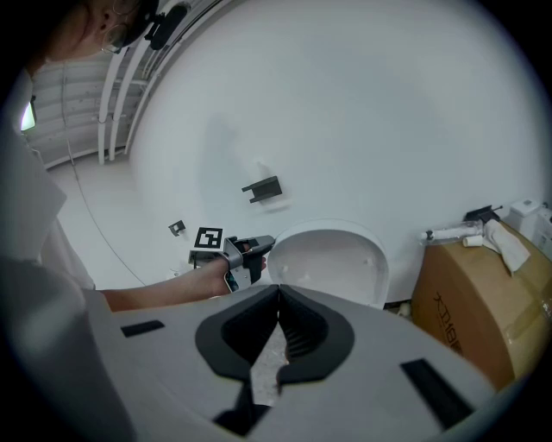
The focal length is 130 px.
Tell me how far into the scene pixel (274, 121) sits, measured from the camera. I need it in inches.
20.6 in
Please determine how far apart pixel (166, 230) and pixel (160, 225) are. I need it in inches.
6.0 in
Depth reading at pixel (242, 254)? I need it in inches.
10.3 in
Which of these two is further from the camera: pixel (166, 230), pixel (229, 249)?
pixel (166, 230)
How far from pixel (277, 117) is pixel (242, 254)? I need it in inches.
24.2 in
